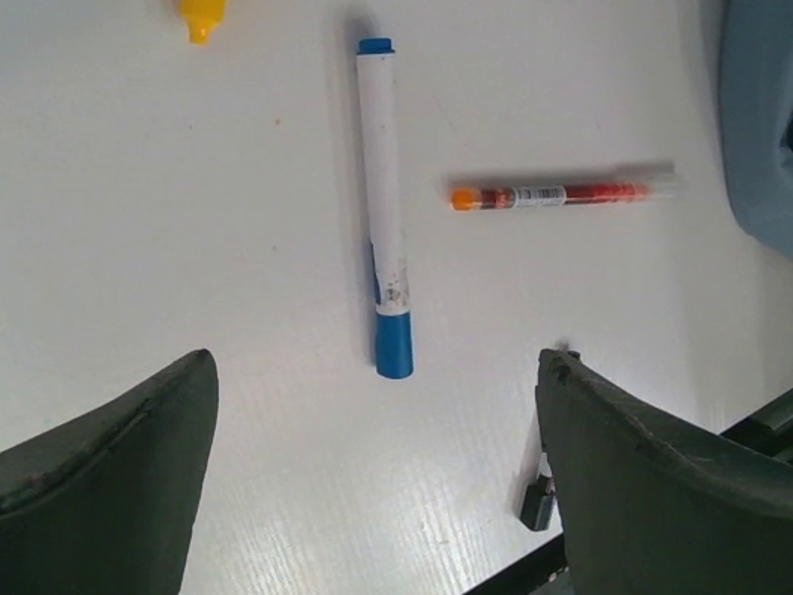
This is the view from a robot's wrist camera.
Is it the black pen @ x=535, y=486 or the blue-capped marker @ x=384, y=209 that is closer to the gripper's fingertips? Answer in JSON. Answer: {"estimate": "blue-capped marker"}
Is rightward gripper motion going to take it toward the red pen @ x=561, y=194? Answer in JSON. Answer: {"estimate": true}
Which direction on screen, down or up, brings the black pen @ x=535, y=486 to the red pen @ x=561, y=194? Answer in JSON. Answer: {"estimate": "up"}
